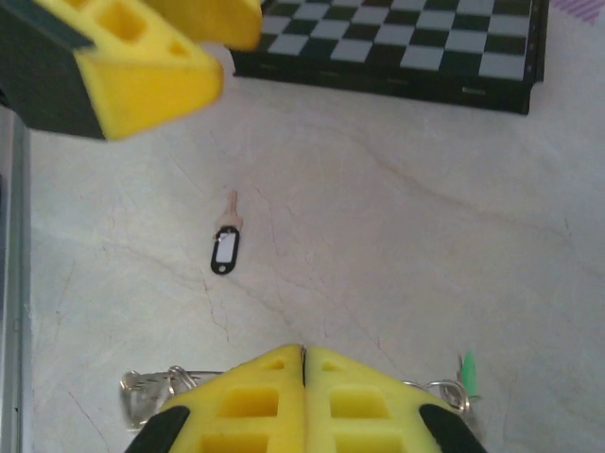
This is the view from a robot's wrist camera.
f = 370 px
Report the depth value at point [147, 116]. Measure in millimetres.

109 mm

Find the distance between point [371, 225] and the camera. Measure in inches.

13.1 in

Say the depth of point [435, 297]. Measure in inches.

11.3 in

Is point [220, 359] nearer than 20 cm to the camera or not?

nope

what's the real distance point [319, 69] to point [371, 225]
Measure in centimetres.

21.1 cm

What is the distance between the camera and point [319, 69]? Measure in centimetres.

43.1 cm

